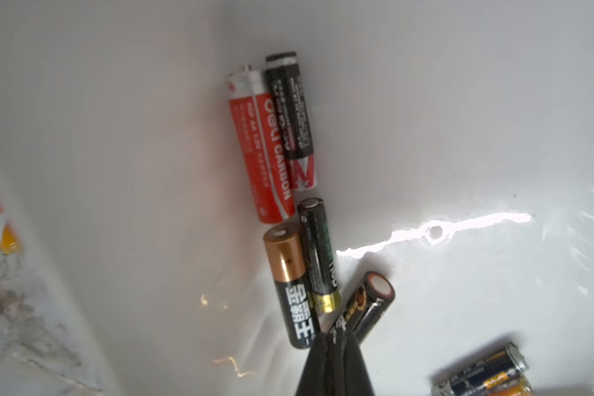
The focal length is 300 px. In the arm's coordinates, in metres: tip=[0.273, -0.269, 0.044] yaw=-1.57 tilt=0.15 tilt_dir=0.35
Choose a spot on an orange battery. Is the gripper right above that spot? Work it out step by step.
Orange battery: pixel (5, 232)
Where the gripper would land: (339, 297)
Offset right in the picture ≈ -0.151 m
Offset up in the picture ≈ 0.016 m
Picture right, in the arm's axes = (cos(yaw), sin(yaw)) = (cos(-1.57), sin(-1.57)) = (0.001, -1.000)
Picture up, in the arm's axes = (-sin(yaw), cos(yaw)) = (1.000, 0.001)
Move = offset right * picture right + offset up * picture up = -0.151 * (0.001, -1.000) + 0.016 * (1.000, 0.001) = (0.016, 0.151) m
Goal = tip + move = (0.273, -0.269) + (0.016, 0.151) = (0.289, -0.118) m
Distance to move = sqrt(0.016^2 + 0.151^2) = 0.152 m
Lined up (within 0.02 m)? 0.152 >= 0.02, so no
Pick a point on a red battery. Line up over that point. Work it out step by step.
Red battery: pixel (251, 101)
Where the gripper would land: (339, 297)
Offset right in the picture ≈ -0.028 m
Offset up in the picture ≈ 0.070 m
Picture right, in the arm's axes = (cos(yaw), sin(yaw)) = (cos(-1.57), sin(-1.57)) = (0.001, -1.000)
Picture up, in the arm's axes = (-sin(yaw), cos(yaw)) = (1.000, 0.001)
Move = offset right * picture right + offset up * picture up = -0.028 * (0.001, -1.000) + 0.070 * (1.000, 0.001) = (0.070, 0.028) m
Goal = tip + move = (0.273, -0.269) + (0.070, 0.028) = (0.343, -0.241) m
Distance to move = sqrt(0.070^2 + 0.028^2) = 0.075 m
Lined up already (within 0.02 m)? 0.075 >= 0.02, so no
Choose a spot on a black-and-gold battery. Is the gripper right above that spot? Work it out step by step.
Black-and-gold battery: pixel (310, 208)
Where the gripper would land: (339, 297)
Offset right in the picture ≈ -0.011 m
Offset up in the picture ≈ 0.036 m
Picture right, in the arm's axes = (cos(yaw), sin(yaw)) = (cos(-1.57), sin(-1.57)) = (0.001, -1.000)
Picture up, in the arm's axes = (-sin(yaw), cos(yaw)) = (1.000, 0.001)
Move = offset right * picture right + offset up * picture up = -0.011 * (0.001, -1.000) + 0.036 * (1.000, 0.001) = (0.036, 0.011) m
Goal = tip + move = (0.273, -0.269) + (0.036, 0.011) = (0.309, -0.258) m
Distance to move = sqrt(0.036^2 + 0.011^2) = 0.038 m
Lined up (within 0.02 m)? 0.038 >= 0.02, so no
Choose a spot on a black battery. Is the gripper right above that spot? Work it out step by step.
Black battery: pixel (371, 298)
Where the gripper would land: (339, 297)
Offset right in the picture ≈ 0.013 m
Offset up in the picture ≈ -0.001 m
Picture right, in the arm's axes = (cos(yaw), sin(yaw)) = (cos(-1.57), sin(-1.57)) = (0.001, -1.000)
Picture up, in the arm's axes = (-sin(yaw), cos(yaw)) = (1.000, 0.001)
Move = offset right * picture right + offset up * picture up = 0.013 * (0.001, -1.000) + (-0.001) * (1.000, 0.001) = (-0.001, -0.013) m
Goal = tip + move = (0.273, -0.269) + (-0.001, -0.013) = (0.272, -0.282) m
Distance to move = sqrt((-0.001)^2 + (-0.013)^2) = 0.013 m
Lined up (within 0.02 m)? 0.013 < 0.02, so yes
